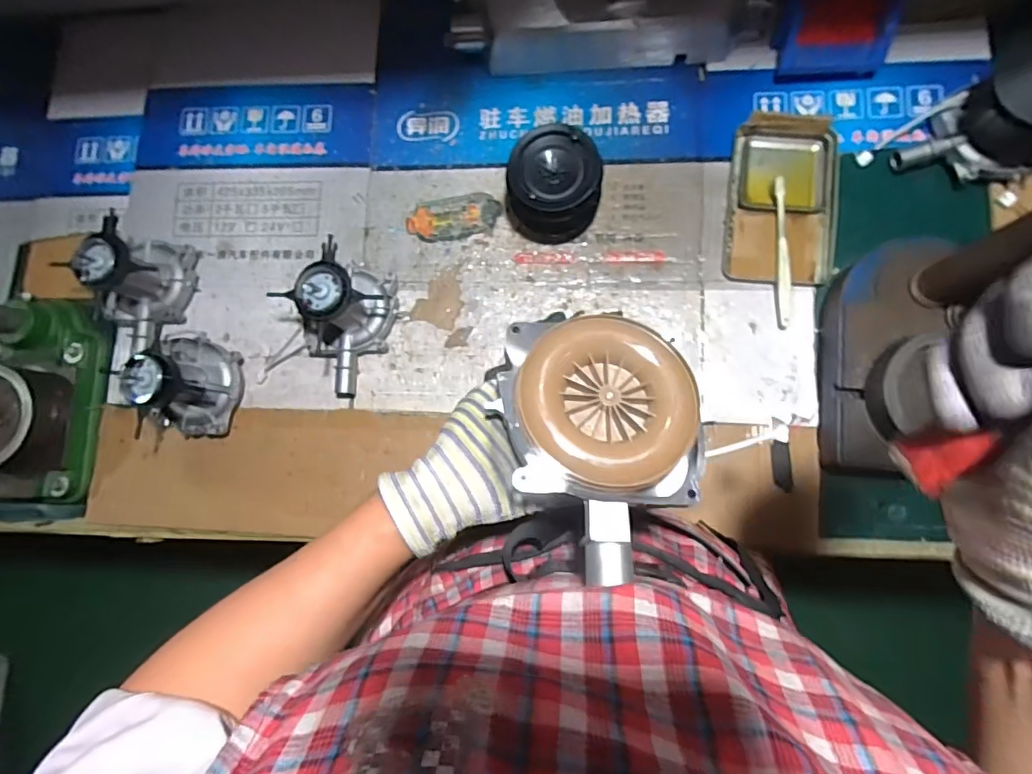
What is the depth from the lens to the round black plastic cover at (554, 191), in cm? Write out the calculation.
Edges: (554, 123), (554, 244)
Real span across the line of sight ≈ 14.0 cm
Apparent span = 244 - 123 = 121 px
Focal length ≈ 530 px
Depth = focal length * real span / apparent span = 530 * 14.0 / 121 = 61.3 cm
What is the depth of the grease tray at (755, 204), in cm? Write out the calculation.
Edges: (785, 114), (772, 283)
Real span across the line of sight ≈ 19.8 cm
Apparent span = sqrt((785 - 772)^2 + (283 - 114)^2) = 169 px
Depth = focal length * real span / apparent span = 530 * 19.8 / 169 = 62.1 cm
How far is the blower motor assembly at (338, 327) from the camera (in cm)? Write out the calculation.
Edges: (340, 264), (264, 373)
Real span across the line of sight ≈ 15.3 cm
Apparent span = sqrt((340 - 264)^2 + (373 - 264)^2) = 133 px
Depth = focal length * real span / apparent span = 530 * 15.3 / 133 = 61.0 cm
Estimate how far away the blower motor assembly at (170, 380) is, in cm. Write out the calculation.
Edges: (117, 388), (244, 388)
Real span across the line of sight ≈ 15.0 cm
Apparent span = 244 - 117 = 127 px
Depth = focal length * real span / apparent span = 530 * 15.0 / 127 = 62.6 cm
